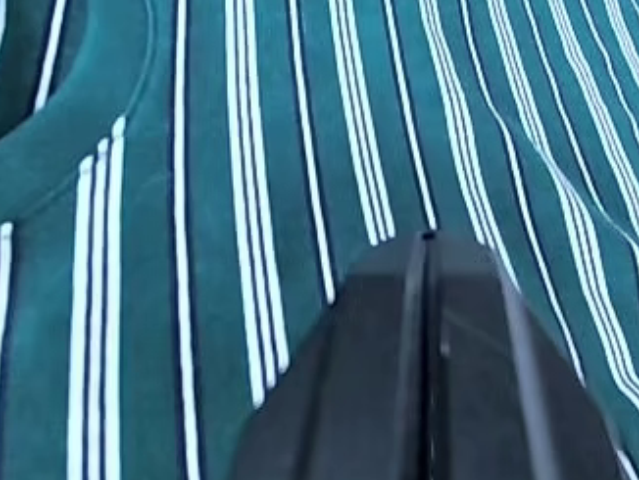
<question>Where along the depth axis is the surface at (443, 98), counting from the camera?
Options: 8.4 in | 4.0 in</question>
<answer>8.4 in</answer>
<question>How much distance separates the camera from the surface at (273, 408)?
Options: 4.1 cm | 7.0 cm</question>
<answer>7.0 cm</answer>
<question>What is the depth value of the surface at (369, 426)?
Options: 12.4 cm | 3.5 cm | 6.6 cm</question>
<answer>6.6 cm</answer>
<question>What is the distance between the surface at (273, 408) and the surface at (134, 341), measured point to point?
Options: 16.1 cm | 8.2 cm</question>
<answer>8.2 cm</answer>
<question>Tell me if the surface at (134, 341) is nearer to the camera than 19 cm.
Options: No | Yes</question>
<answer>Yes</answer>
